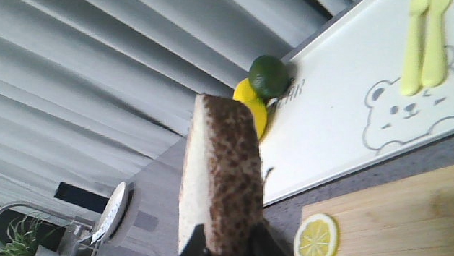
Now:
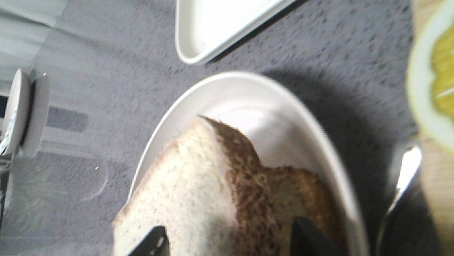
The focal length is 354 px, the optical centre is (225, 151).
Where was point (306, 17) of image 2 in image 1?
[281, 207]
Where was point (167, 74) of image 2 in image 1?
hidden
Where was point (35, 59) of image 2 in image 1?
[134, 176]
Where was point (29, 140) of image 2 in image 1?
[118, 234]
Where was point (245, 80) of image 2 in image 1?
hidden
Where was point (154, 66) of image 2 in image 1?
hidden
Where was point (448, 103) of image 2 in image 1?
[300, 250]
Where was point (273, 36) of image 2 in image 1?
[269, 211]
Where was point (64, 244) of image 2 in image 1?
out of view
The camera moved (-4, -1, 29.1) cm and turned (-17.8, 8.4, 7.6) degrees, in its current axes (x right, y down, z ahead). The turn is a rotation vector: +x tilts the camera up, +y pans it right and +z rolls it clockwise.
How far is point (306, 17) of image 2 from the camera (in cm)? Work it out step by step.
Match in image 1: (281, 207)
Lens distortion: small
Corrected for the turn = (281, 207) rotated by (17.8, -8.4, -7.6) degrees = (228, 92)
Shift in x = 228 - 306 = -78 px
Pixels from centre = 228 - 225 = 3 px
Depth = (focal length * move right - pixels from centre * move ahead) / shift = (354 * (-4) - 3 * 29.1) / (-78) = (-1416 - 87.3) / (-78) = -1503.3 / (-78) = 19.3 cm
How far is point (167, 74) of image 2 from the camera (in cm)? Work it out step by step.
Match in image 1: hidden, so can't triangulate
Estimated depth ≈ 30.7 cm
